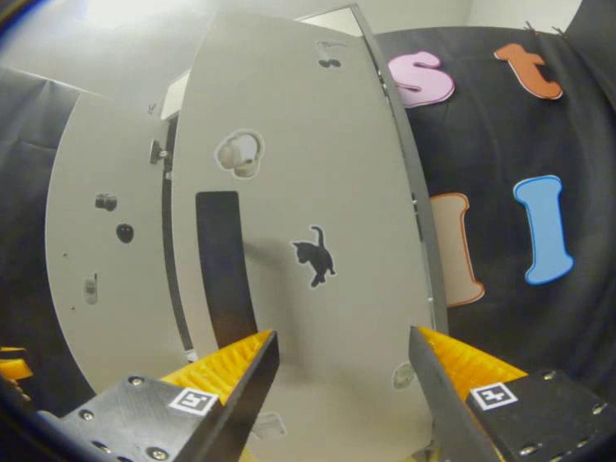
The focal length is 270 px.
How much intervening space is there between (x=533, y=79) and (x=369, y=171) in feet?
2.486

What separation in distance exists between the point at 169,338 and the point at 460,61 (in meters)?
1.108

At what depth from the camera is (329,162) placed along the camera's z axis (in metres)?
0.253

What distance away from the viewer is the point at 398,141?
29.8cm

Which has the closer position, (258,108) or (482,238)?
(258,108)

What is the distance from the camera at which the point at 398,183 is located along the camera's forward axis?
286 mm

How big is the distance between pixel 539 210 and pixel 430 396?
26.27 inches

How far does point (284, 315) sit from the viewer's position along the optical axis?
0.687 feet

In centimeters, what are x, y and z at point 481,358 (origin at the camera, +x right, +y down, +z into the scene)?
(7.9, 6.9, 9.1)

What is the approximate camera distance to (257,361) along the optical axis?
114 millimetres

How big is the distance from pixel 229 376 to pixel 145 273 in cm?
45.2

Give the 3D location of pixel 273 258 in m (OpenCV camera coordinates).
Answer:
(-0.029, 0.026, 0.214)

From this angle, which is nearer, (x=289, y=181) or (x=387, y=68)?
(x=289, y=181)

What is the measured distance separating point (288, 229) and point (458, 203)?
1.684ft

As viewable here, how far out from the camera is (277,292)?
8.30 inches

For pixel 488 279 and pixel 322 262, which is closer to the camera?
pixel 322 262

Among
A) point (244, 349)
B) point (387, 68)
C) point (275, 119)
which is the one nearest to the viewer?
point (244, 349)

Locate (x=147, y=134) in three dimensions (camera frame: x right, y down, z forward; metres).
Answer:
(-0.373, -0.241, 0.483)

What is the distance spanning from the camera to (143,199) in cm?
46.9

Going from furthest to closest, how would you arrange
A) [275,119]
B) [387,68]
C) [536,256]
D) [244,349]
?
1. [536,256]
2. [387,68]
3. [275,119]
4. [244,349]

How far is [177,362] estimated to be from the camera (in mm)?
445

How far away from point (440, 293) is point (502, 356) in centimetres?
56.3

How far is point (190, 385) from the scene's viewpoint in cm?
8.7
